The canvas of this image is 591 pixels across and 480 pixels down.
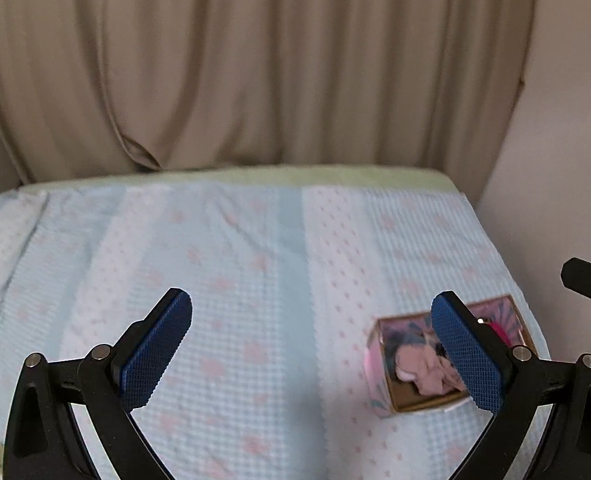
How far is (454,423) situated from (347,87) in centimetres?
89.0

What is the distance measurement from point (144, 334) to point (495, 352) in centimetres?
10.9

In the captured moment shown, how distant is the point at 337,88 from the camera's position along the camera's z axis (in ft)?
2.519

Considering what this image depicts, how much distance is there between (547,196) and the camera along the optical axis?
57.8 centimetres

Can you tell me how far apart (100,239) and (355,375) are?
0.731 m

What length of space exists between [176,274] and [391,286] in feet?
1.587

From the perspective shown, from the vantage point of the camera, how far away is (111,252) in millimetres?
653

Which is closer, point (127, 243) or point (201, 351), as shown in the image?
point (201, 351)

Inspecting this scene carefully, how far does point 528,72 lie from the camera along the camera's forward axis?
542 mm

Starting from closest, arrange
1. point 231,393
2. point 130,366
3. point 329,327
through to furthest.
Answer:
point 130,366, point 231,393, point 329,327

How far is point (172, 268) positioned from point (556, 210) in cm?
102.5

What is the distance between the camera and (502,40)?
52.5 centimetres

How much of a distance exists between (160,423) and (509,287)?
81.2 cm

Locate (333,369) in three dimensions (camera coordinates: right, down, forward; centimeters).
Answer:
(6.7, 23.9, 48.5)

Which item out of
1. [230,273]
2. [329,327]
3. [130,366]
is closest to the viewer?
[130,366]

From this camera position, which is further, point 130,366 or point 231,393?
point 231,393

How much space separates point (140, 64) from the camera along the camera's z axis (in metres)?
0.595

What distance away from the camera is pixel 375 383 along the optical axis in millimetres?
423

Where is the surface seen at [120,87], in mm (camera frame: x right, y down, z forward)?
(-515, -420, 625)

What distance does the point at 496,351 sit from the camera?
6.7 cm

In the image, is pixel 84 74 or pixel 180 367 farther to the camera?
pixel 84 74

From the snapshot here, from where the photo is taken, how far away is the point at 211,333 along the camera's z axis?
20.90 inches

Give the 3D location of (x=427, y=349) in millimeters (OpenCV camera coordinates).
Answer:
(211, 184, 408)
